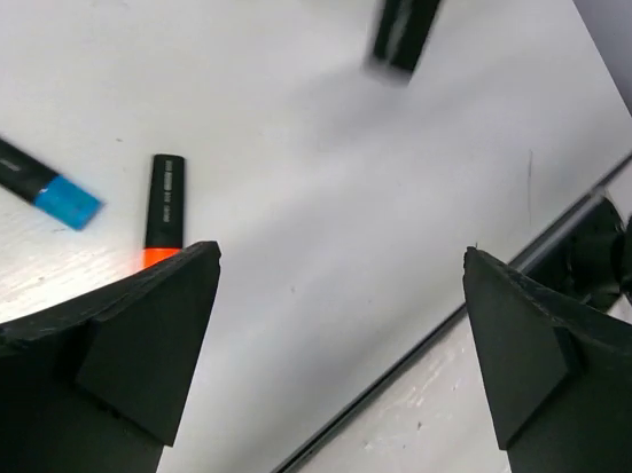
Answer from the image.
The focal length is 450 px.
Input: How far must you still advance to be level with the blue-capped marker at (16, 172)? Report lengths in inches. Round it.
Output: Approx. 5 inches.
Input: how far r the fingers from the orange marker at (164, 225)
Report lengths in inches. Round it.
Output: Approx. 9 inches.
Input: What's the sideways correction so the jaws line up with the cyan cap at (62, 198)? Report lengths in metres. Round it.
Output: 0.19 metres to the left.
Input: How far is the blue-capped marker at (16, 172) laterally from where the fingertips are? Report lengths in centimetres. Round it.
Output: 22 centimetres to the left.
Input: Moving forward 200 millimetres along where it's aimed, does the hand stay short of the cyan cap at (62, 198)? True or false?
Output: False.
